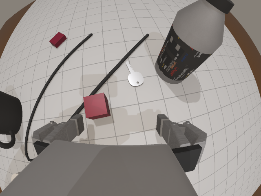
Q1. Which of the two, the bottle at (192, 39) or the block at (96, 106), is further from the camera?
A1. the block

Q2. Which of the two, point (134, 42) or point (190, 106), is further from the camera?
A2. point (134, 42)

Q3. Which of the two, point (68, 13) or point (148, 113), is further from the camera?
A3. point (68, 13)

Q4. Distance of the block at (96, 106) relative to the bottle at (192, 39) in cm?
A4. 13 centimetres

Q5. How far off is the key at (134, 77) from whoever took this picture in cm?
A5. 17 centimetres

